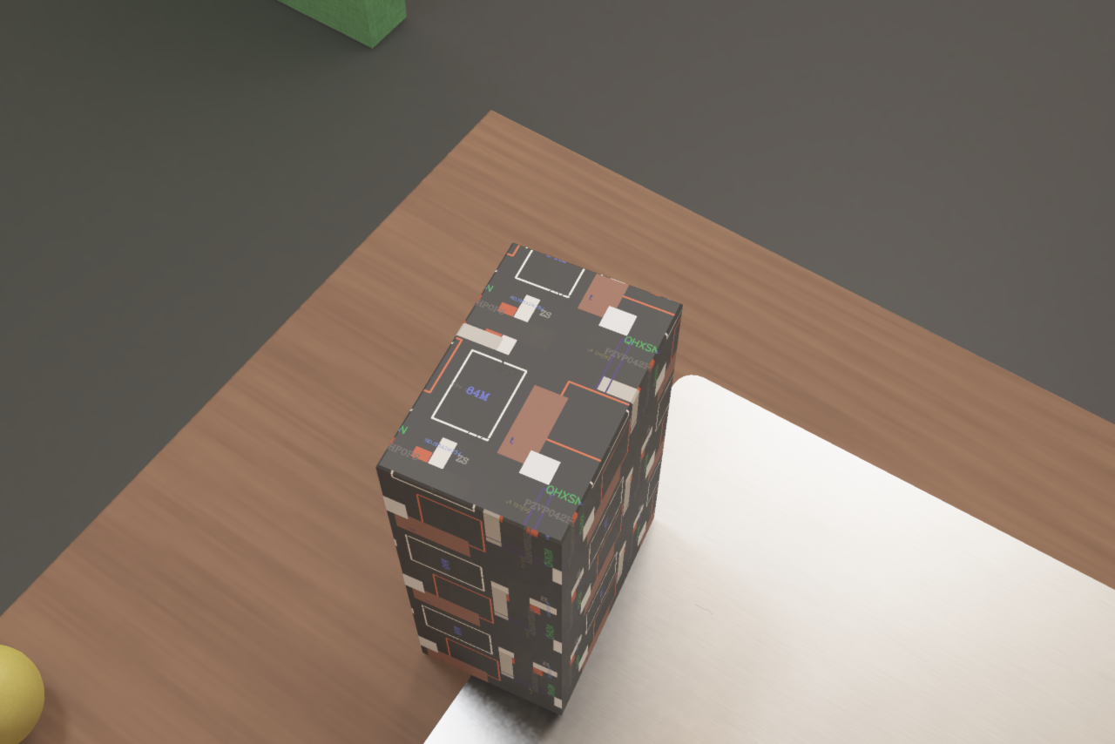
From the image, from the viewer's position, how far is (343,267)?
64.5 centimetres

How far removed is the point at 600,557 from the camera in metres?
0.464

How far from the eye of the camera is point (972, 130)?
155.6cm

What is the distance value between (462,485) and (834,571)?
224 millimetres

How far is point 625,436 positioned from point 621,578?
0.136 meters

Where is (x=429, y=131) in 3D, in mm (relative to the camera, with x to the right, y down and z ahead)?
(-154, -291, 1557)

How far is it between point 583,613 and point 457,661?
0.247 ft

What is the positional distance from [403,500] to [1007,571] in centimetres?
28.5

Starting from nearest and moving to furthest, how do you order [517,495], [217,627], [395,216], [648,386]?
[517,495]
[648,386]
[217,627]
[395,216]

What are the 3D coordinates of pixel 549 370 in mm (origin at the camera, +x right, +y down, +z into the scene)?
(-3, 0, 418)

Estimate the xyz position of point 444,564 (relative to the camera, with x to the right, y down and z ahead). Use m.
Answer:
(-0.039, 0.066, 0.441)

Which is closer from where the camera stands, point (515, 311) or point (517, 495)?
point (517, 495)

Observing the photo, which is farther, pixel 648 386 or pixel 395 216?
pixel 395 216

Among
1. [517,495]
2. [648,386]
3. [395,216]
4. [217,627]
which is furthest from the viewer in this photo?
[395,216]

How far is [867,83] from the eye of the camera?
1.599 meters

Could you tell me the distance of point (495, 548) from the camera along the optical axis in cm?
41.0

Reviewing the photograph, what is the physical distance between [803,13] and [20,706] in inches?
55.74

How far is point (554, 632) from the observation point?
44.6 centimetres

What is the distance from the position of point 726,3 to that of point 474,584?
4.510 ft

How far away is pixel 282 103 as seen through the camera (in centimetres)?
158.3

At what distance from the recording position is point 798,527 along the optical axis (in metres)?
0.565

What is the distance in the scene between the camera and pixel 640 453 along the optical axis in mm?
464
